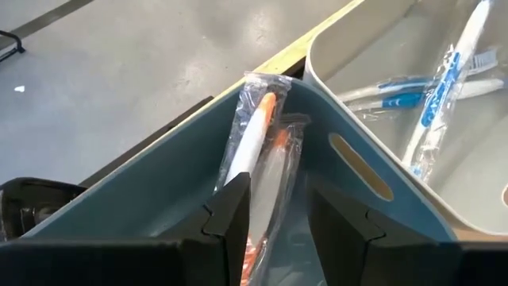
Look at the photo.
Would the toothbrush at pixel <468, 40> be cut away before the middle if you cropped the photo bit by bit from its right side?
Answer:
yes
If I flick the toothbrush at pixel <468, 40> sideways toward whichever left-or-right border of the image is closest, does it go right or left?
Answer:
right
